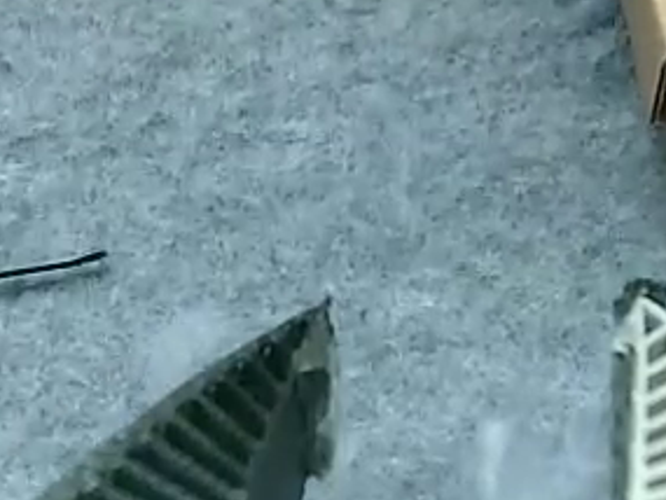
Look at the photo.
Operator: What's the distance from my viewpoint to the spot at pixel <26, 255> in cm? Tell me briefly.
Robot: Estimated at 23.0 cm.
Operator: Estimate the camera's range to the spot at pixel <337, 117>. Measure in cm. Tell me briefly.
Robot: Close to 21.9 cm.
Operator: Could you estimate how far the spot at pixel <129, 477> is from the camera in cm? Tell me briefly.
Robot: 10.1 cm or so.
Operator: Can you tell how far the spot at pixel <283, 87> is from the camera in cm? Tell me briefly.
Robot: It's about 22.3 cm away.
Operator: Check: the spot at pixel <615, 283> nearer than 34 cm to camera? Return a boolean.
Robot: true
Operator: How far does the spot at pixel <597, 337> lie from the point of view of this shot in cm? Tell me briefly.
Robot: It's roughly 20.0 cm from the lens.
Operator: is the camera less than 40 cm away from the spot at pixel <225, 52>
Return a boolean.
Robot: true
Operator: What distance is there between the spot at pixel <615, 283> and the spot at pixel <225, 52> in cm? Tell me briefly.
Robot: 9.5 cm
